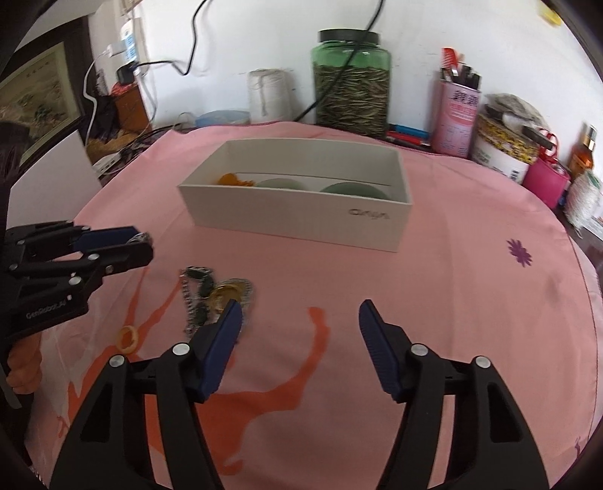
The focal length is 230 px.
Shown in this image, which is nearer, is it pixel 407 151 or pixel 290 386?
pixel 290 386

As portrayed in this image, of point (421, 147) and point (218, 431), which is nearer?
point (218, 431)

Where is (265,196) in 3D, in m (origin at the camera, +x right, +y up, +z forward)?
(-0.024, 0.036, 0.160)

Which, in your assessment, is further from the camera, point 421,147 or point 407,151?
point 421,147

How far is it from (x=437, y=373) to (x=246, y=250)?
0.156m

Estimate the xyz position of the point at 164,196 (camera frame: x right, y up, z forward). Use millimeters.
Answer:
(-171, 64, 253)

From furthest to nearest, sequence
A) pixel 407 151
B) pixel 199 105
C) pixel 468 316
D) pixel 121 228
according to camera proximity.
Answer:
pixel 199 105 → pixel 407 151 → pixel 121 228 → pixel 468 316

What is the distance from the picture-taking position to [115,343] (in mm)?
124

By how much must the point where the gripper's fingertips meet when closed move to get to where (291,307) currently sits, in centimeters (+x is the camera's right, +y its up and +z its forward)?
(-0.6, -0.2, 1.5)

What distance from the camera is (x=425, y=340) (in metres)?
0.118

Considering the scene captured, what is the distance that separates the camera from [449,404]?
88 mm

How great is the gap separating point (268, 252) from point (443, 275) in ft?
0.443

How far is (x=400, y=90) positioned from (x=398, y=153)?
20.1 cm

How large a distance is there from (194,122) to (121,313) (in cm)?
49.9

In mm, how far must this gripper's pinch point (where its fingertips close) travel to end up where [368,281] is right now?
53

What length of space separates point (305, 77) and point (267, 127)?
0.146 m

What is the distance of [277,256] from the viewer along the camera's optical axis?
174 millimetres

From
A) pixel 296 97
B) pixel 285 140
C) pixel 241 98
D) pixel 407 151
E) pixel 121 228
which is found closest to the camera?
pixel 121 228

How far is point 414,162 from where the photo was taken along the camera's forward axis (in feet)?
0.803

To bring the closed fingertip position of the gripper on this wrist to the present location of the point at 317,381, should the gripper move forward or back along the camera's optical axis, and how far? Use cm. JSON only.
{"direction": "back", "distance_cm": 1.8}

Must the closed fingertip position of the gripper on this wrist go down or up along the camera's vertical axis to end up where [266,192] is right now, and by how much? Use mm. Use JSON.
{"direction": "up", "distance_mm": 74}

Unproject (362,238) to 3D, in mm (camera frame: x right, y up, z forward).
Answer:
(46, 6, 165)

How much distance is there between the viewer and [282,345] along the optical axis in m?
0.127

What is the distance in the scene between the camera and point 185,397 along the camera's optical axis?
0.047 meters

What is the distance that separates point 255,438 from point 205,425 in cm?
3.0

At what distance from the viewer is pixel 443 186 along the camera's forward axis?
22.0 centimetres

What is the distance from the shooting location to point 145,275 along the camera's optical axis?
0.555ft
